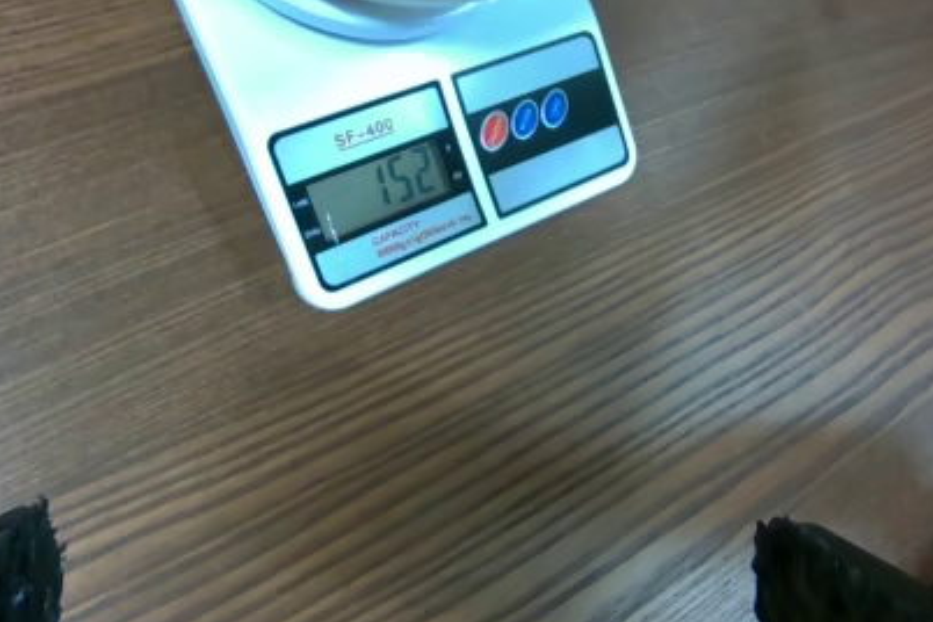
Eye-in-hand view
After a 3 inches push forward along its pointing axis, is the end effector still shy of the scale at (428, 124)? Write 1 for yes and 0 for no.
1
